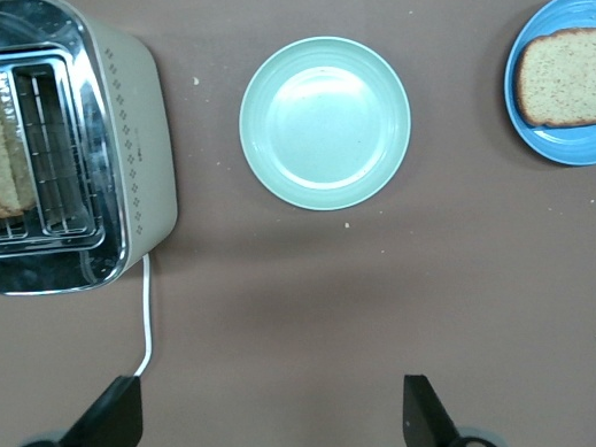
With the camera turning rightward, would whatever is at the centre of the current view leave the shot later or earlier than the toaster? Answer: later
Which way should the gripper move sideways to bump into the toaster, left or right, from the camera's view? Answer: left
